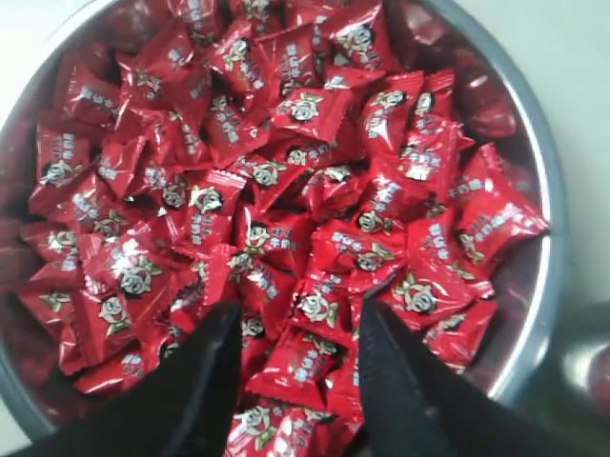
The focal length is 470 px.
Prompt: If I flick the steel bowl at pixel <547, 189> sideways toward whichever left-or-right border of the image is farthest, does it go right or left? Answer in JSON.
Response: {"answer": "left"}

Prompt: Which way, left or right, should you tell someone standing in front of the camera and facing it to turn so the steel bowl at pixel <547, 189> is straight ahead? Answer in JSON.
Response: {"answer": "left"}

